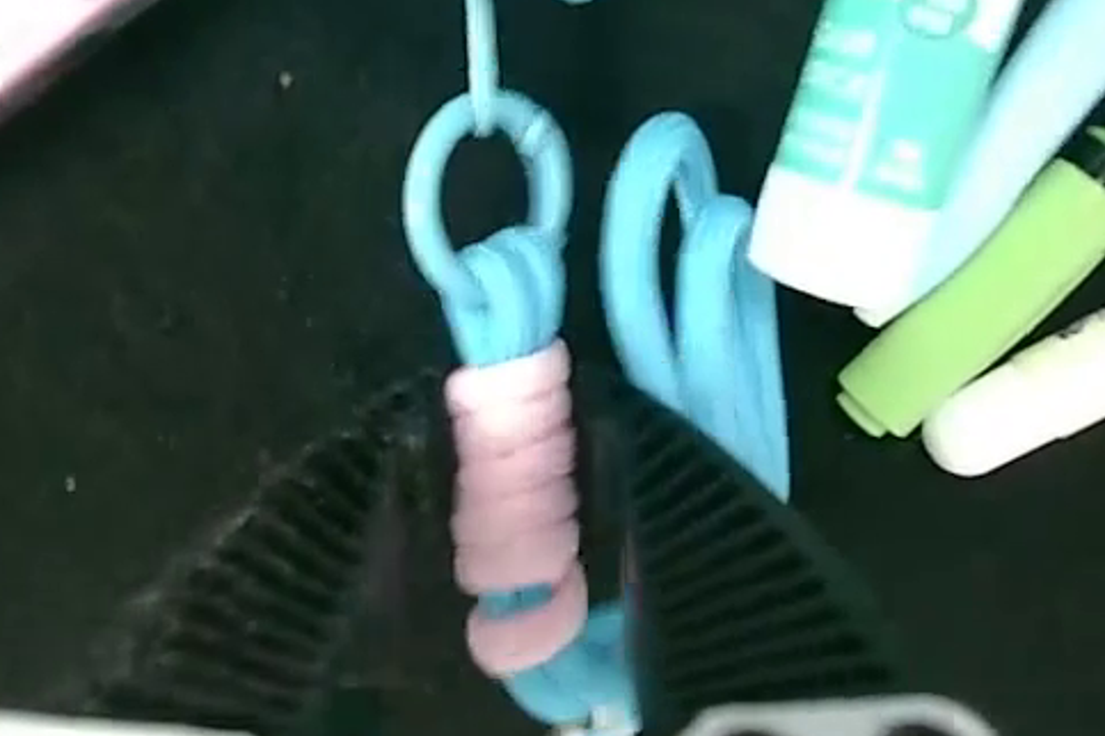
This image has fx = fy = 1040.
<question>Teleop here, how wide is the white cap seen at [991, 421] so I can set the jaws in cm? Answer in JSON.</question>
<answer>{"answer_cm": 1.5}</answer>
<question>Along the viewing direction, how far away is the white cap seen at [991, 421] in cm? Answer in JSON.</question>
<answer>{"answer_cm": 13.7}</answer>
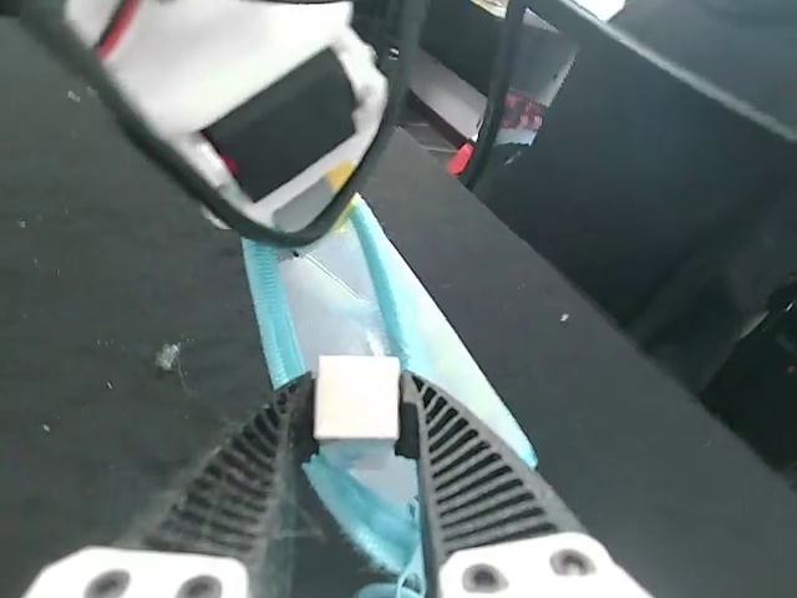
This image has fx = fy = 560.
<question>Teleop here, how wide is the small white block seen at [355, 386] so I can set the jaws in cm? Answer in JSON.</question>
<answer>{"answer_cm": 1.8}</answer>
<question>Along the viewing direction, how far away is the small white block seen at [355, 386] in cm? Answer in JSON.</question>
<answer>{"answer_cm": 12.4}</answer>
